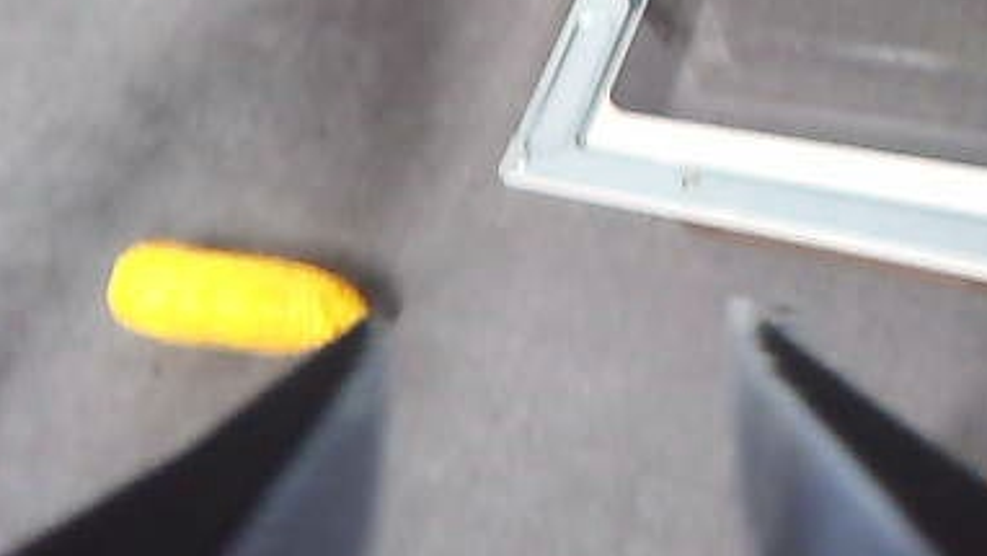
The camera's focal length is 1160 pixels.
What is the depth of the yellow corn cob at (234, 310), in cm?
50.8
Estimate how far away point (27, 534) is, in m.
0.537
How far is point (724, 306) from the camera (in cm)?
47.7
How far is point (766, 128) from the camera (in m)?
0.511
